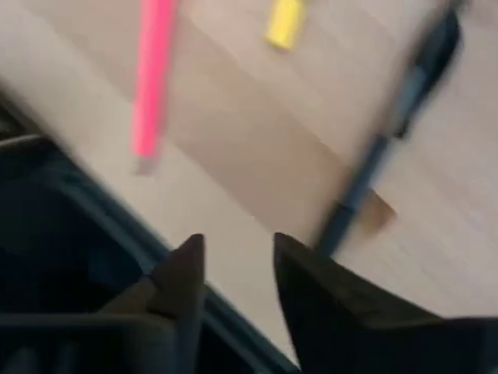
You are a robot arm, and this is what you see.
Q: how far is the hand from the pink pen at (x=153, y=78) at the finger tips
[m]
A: Roughly 0.10 m.
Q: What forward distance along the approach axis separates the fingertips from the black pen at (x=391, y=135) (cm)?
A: About 4 cm.
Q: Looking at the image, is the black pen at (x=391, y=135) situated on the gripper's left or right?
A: The answer is right.
